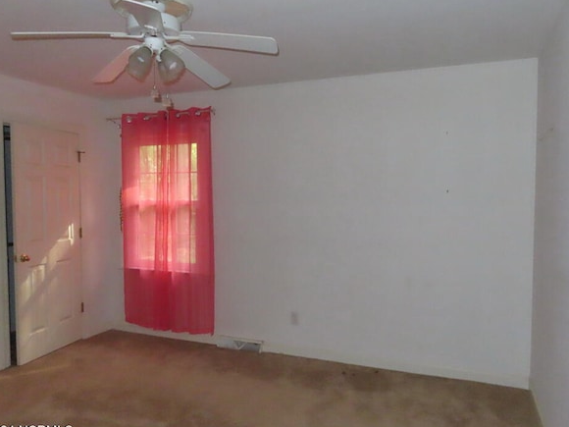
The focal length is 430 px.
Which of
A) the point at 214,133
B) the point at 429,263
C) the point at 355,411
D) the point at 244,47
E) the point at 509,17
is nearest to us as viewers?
the point at 244,47

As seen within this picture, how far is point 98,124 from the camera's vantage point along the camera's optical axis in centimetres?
440

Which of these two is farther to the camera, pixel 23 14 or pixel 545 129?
pixel 545 129

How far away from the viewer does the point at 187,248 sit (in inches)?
158

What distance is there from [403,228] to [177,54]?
2.21 metres

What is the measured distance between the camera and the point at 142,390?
312 centimetres

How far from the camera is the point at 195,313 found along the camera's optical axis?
4.01 m

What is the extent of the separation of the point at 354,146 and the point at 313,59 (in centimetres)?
82

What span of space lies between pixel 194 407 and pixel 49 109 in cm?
290

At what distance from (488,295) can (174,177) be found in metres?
2.87

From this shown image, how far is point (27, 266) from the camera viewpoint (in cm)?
362

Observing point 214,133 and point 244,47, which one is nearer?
point 244,47

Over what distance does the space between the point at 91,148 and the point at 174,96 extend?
3.29 feet

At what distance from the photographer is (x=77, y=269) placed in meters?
4.15

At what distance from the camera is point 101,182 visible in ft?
14.6

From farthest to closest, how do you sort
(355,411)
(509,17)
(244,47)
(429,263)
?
1. (429,263)
2. (355,411)
3. (509,17)
4. (244,47)

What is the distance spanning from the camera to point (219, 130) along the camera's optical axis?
4019 millimetres

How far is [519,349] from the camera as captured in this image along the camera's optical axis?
3131mm

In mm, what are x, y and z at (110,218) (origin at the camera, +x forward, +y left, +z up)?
(4512, 1843, -52)

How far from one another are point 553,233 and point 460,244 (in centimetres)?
88

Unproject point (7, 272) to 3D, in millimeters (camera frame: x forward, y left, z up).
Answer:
(3520, 2288, -486)

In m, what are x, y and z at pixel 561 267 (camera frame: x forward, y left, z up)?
(2.19, -1.43, -0.28)
